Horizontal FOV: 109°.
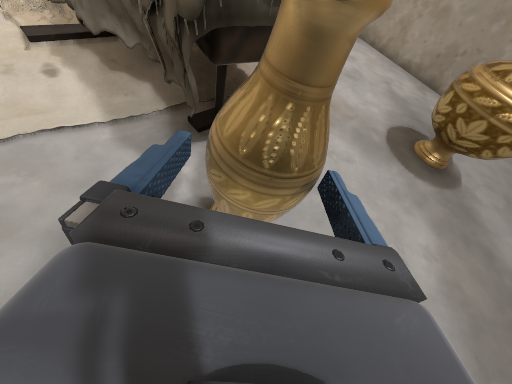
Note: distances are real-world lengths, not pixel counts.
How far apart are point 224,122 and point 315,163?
0.186 feet

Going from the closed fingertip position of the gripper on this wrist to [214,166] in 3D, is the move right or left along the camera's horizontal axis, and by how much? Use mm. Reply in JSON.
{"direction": "left", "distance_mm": 29}

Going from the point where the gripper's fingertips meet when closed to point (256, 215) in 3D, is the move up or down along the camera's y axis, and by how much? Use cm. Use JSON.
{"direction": "down", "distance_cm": 4.1}

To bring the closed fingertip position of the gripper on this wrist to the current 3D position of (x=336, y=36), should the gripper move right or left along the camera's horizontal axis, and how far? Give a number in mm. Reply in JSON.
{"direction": "right", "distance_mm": 25}

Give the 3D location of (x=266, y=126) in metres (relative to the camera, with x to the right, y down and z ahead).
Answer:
(0.005, -0.032, 0.089)

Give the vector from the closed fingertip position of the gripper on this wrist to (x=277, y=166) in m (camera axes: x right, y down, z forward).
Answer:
(0.008, 0.011, -0.053)

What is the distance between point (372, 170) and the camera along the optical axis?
0.38m

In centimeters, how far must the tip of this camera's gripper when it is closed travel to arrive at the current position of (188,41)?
12.6

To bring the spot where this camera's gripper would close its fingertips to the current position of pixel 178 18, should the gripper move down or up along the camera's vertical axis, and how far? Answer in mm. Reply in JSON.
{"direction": "up", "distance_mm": 126}

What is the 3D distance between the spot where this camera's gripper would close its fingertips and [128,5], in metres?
0.26

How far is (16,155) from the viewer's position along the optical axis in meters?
0.23

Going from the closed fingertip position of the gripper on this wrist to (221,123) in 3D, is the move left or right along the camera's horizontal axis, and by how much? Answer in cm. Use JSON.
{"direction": "left", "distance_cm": 2.3}

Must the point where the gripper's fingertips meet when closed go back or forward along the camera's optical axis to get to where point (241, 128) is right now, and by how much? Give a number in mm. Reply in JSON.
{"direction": "back", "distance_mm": 56}

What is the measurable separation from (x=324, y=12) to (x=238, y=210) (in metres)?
0.11

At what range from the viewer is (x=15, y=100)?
0.27 m

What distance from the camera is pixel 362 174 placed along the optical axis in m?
0.37

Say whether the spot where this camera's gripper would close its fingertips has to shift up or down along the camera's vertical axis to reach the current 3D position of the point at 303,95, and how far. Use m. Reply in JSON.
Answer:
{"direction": "up", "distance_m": 0.018}

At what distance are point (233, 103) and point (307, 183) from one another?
63 mm

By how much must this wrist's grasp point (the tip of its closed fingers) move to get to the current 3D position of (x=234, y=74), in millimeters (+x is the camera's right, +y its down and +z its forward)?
(-55, -260, 293)

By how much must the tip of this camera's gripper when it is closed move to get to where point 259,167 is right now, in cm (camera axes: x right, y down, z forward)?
(-0.1, 1.1, -5.2)
